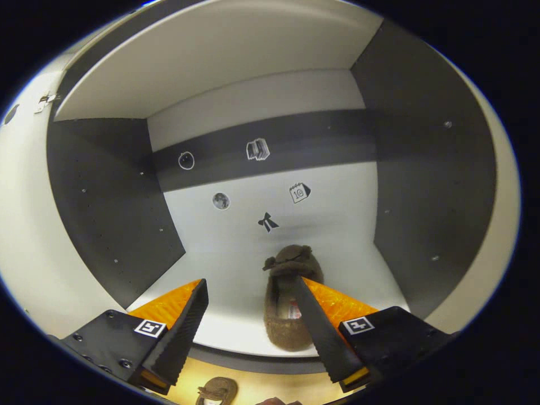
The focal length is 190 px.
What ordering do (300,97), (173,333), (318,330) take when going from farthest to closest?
1. (300,97)
2. (318,330)
3. (173,333)

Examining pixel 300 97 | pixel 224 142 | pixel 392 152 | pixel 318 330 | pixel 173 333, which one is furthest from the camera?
pixel 224 142

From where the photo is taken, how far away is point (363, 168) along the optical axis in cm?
32.0

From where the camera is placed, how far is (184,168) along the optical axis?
0.366m

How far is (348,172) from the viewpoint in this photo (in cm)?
32.8

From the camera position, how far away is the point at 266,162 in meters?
0.345

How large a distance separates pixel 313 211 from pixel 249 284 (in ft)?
0.684

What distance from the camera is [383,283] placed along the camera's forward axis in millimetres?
234

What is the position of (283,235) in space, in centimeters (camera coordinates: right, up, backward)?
(3.2, -8.2, -39.0)

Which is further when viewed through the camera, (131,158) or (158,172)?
(158,172)

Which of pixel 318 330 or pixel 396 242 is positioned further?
pixel 396 242

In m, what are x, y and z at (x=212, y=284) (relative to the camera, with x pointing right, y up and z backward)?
(-0.112, -0.187, -0.312)

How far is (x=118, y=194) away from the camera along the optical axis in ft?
0.857

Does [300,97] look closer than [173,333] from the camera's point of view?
No

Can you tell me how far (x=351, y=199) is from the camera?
1.129ft

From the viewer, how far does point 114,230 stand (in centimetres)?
23.9

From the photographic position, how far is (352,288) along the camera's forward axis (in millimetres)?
248

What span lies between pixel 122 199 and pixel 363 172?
49.0cm

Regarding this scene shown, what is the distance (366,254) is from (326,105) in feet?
1.143

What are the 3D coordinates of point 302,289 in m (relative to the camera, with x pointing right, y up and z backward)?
(0.027, -0.075, -0.121)

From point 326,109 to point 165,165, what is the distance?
1.265 ft

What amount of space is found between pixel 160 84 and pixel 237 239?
41.3 cm
